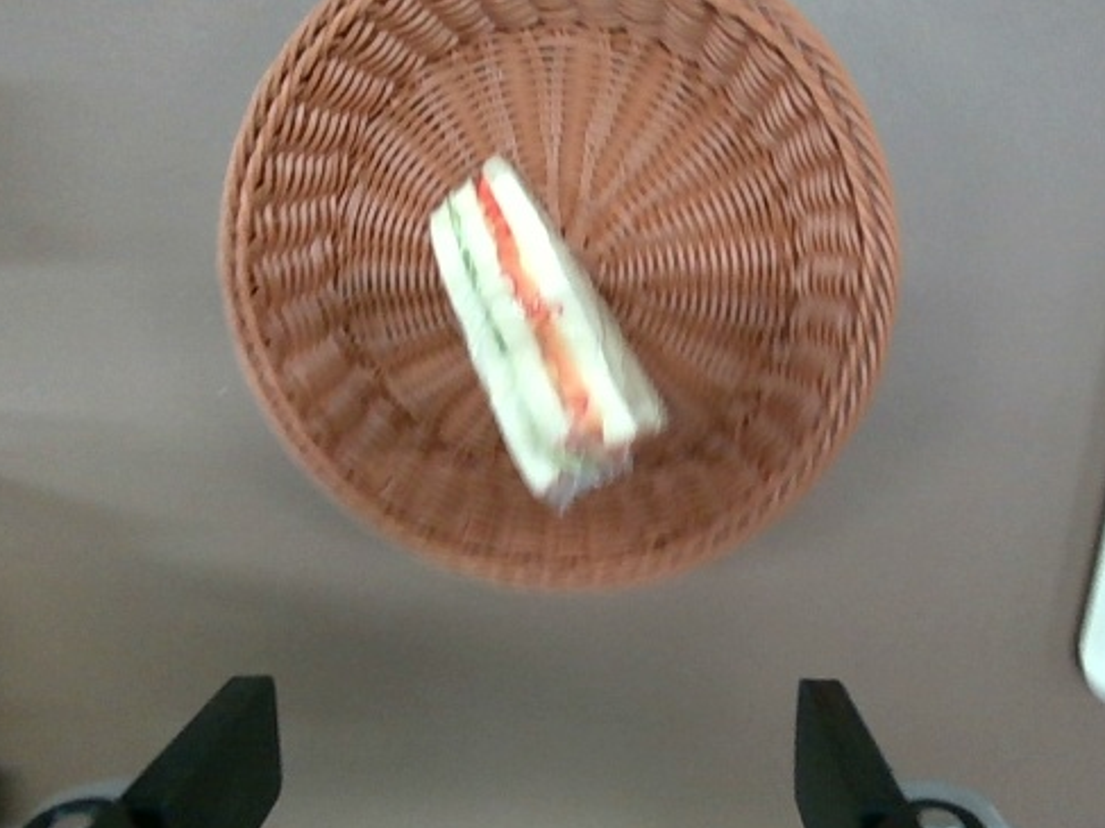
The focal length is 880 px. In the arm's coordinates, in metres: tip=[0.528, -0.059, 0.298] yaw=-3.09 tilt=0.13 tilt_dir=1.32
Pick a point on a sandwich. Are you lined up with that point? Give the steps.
Sandwich: pixel (541, 352)
Going straight down, the gripper lands at: (591, 420)
Gap right in the picture ≈ -0.020 m
Gap up in the picture ≈ 0.020 m
Picture right, in the arm's axes = (cos(yaw), sin(yaw)) = (cos(-3.09), sin(-3.09)) = (-0.999, -0.052)
Picture up, in the arm's axes = (-sin(yaw), cos(yaw)) = (0.052, -0.999)
Move = gap right × picture right + gap up × picture up = -0.020 × (-0.999, -0.052) + 0.020 × (0.052, -0.999) = (0.021, -0.019) m
Goal = tip + move = (0.528, -0.059) + (0.021, -0.019) = (0.549, -0.078) m
Length of the move = √(0.021² + (-0.019)²) = 0.028 m
Lined up (within 0.02 m)? 0.028 ≥ 0.02, so no
